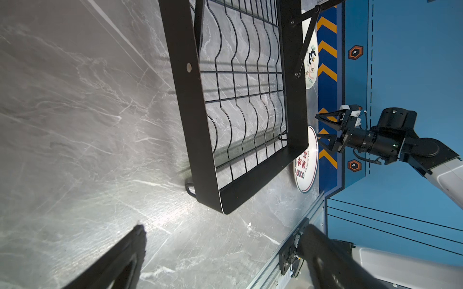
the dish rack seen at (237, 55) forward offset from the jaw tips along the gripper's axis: 0.26 metres.
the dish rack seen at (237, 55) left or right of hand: Right.
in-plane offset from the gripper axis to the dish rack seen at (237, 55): Right by 0.02 metres, up by 0.09 metres.
